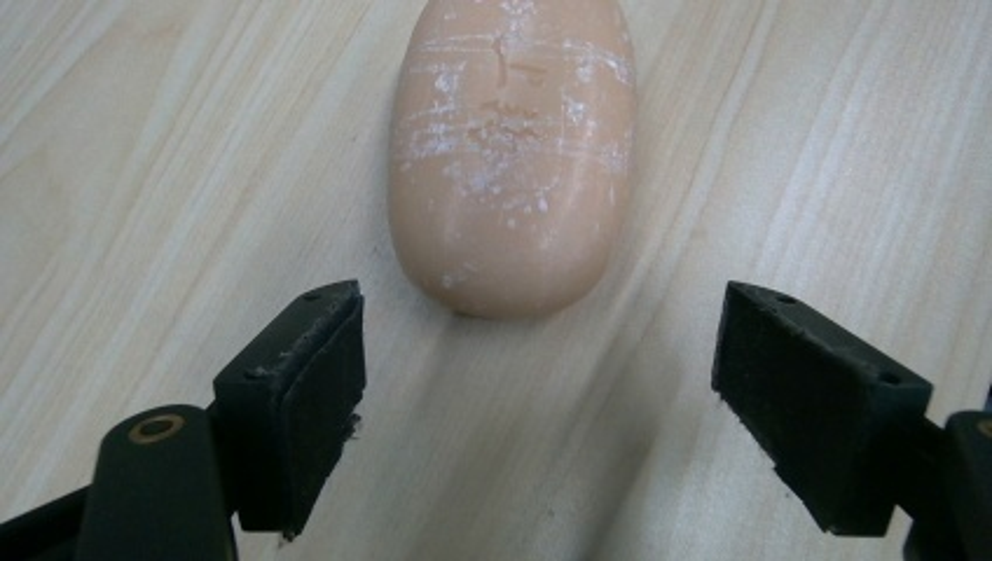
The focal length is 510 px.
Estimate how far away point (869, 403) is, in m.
0.063
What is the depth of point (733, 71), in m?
0.139
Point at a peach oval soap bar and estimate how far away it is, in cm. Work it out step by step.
Position in the image: (515, 108)
Endpoints: (391, 158), (630, 158)
Apparent size = 630 - 391 = 239 px
Actual size: about 5.4 cm
Distance from the camera = focal length * actual size / apparent size = 510 * 5.4 / 239 = 11.5 cm
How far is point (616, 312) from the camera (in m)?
0.129
